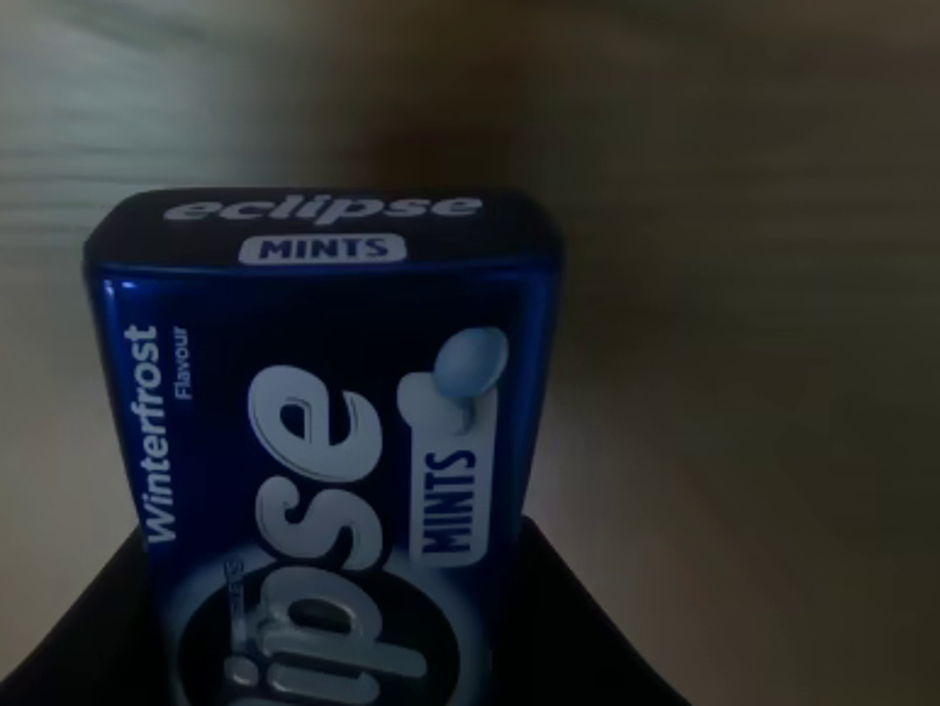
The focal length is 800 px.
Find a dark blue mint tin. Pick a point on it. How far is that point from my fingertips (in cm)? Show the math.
Where the fingertips would meet: pixel (360, 523), depth: about 9.9 cm
Dark blue mint tin: pixel (327, 317), depth: about 6.2 cm
Ahead = object depth - fingertip depth = 6.2 - 9.9 = -3.7 cm
Right of the fingertips: about -0.3 cm
Down from the fingertips: about -2.7 cm
Distance = sqrt(ahead^2 + right^2 + down^2) = sqrt((-3.7)^2 + (-0.3)^2 + (-2.7)^2) = 4.6 cm
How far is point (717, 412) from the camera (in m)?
0.154
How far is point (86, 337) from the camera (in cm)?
15.3
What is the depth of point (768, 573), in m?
0.164
